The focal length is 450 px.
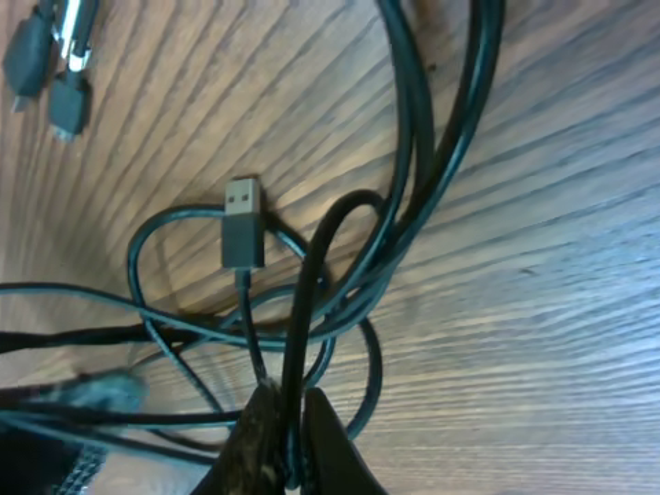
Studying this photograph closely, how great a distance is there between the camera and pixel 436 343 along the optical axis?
0.532ft

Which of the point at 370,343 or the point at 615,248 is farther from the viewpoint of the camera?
the point at 370,343

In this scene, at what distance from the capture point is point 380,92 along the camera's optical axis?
4.54 inches

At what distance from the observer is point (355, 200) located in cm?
12.8

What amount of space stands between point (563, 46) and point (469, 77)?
0.74 inches

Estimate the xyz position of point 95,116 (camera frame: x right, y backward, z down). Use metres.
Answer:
(-0.088, -0.162, -0.050)

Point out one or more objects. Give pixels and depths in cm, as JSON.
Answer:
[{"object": "USB plug", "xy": [245, 223], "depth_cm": 14.9}]

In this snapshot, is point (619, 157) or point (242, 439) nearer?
point (242, 439)

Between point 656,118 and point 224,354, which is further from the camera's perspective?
point 224,354

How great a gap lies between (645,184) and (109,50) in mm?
156

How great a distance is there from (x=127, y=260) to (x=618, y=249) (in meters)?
0.183

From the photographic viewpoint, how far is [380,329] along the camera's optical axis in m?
0.170

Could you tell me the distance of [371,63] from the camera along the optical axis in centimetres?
11.2

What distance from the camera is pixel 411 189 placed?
127mm

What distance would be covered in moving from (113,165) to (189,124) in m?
0.050

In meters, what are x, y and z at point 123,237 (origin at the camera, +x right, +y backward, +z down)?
(-0.097, -0.204, -0.005)

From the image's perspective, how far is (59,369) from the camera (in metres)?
0.367

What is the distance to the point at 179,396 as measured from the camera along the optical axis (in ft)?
0.953
